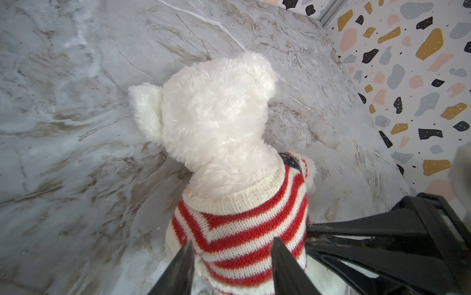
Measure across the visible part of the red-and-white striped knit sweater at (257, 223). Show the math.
Physical size ≈ 12.3 cm
Opposite edges: (171, 220), (306, 225)
Size in the image = √((306 - 171)² + (225 - 220)²) = 135 px
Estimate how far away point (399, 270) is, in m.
0.109
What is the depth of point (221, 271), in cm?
13.1
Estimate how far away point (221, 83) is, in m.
0.154
